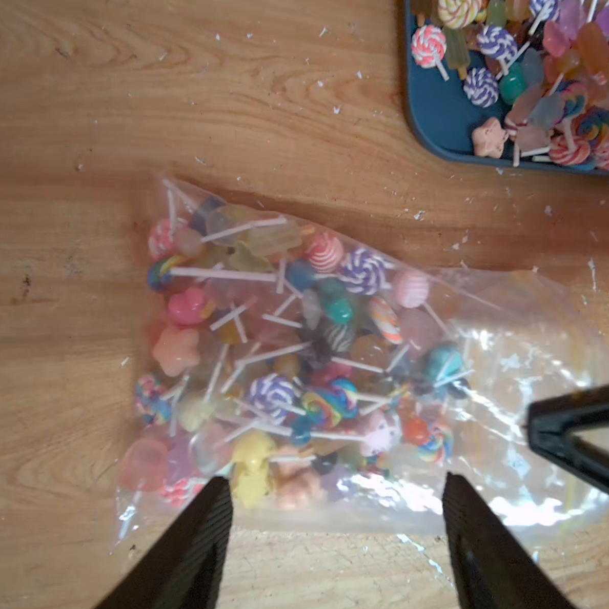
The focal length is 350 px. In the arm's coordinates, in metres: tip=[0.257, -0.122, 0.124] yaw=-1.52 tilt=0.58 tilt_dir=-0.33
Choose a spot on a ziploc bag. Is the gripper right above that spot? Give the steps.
Ziploc bag: pixel (346, 374)
Where the gripper would land: (297, 417)
Gap right in the image ~ 0.026 m
Gap up in the image ~ 0.019 m
Image right, in the arm's axes = (cos(yaw), sin(yaw)) = (cos(-1.52), sin(-1.52)) = (0.051, -0.999)
Image up, in the arm's axes = (-sin(yaw), cos(yaw)) = (0.999, 0.051)
Move = gap right * image right + gap up * image up = 0.026 * (0.051, -0.999) + 0.019 * (0.999, 0.051) = (0.020, -0.025) m
New position = tip + move = (0.257, -0.122) + (0.020, -0.025) = (0.277, -0.147) m
Distance to move = sqrt(0.020**2 + (-0.025)**2) = 0.032 m
Lined up (within 0.02 m)? 0.032 >= 0.02, so no
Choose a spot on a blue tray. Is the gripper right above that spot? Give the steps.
Blue tray: pixel (445, 116)
Where the gripper would land: (297, 417)
Gap right in the image ~ 0.101 m
Gap up in the image ~ 0.171 m
Image right, in the arm's axes = (cos(yaw), sin(yaw)) = (cos(-1.52), sin(-1.52)) = (0.051, -0.999)
Image up, in the arm's axes = (-sin(yaw), cos(yaw)) = (0.999, 0.051)
Move = gap right * image right + gap up * image up = 0.101 * (0.051, -0.999) + 0.171 * (0.999, 0.051) = (0.176, -0.092) m
New position = tip + move = (0.257, -0.122) + (0.176, -0.092) = (0.433, -0.214) m
Distance to move = sqrt(0.176**2 + (-0.092)**2) = 0.199 m
Lined up (within 0.02 m)? 0.199 >= 0.02, so no
